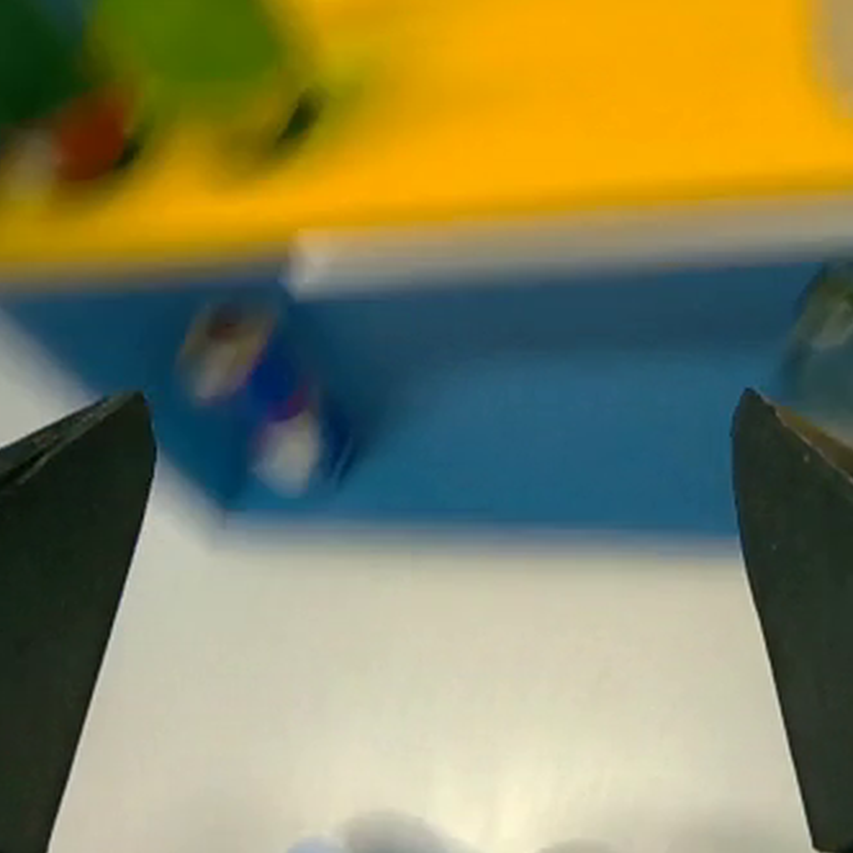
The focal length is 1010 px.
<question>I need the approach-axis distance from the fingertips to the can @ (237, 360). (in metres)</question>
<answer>0.240 m</answer>
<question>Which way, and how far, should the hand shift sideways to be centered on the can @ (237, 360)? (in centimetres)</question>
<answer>12.3 cm left</answer>
